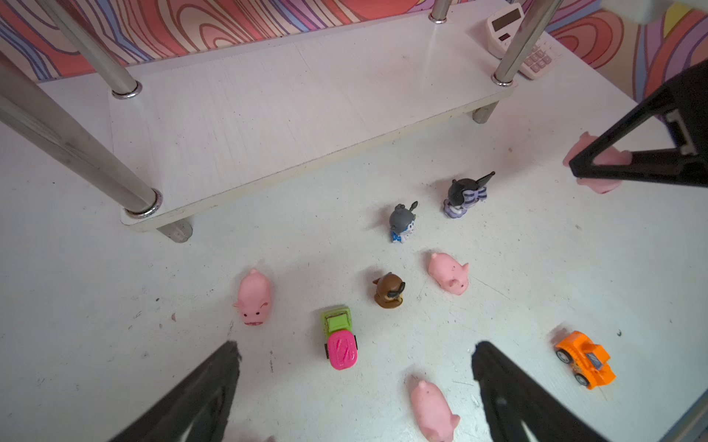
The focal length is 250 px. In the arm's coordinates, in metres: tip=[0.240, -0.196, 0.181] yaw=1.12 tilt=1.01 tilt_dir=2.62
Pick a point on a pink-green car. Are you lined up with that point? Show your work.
Pink-green car: at (339, 341)
Where the gripper would land if lowered straight down: (338, 365)
Offset right in the picture ≈ 0.001 m
Offset up in the picture ≈ 0.017 m
Picture right, in the arm's axes = (cos(yaw), sin(yaw)) = (cos(1.12), sin(1.12)) = (0.436, 0.900)
Picture up, in the arm's axes = (-sin(yaw), cos(yaw)) = (-0.900, 0.436)
Move = offset right × picture right + offset up × picture up = 0.001 × (0.436, 0.900) + 0.017 × (-0.900, 0.436) = (-0.015, 0.008) m
New position = tip + move = (0.240, -0.196) + (-0.015, 0.008) = (0.225, -0.188) m
Length of the move = √((-0.015)² + 0.008²) = 0.017 m
Lined up (within 0.02 m)? 0.017 < 0.02, so yes
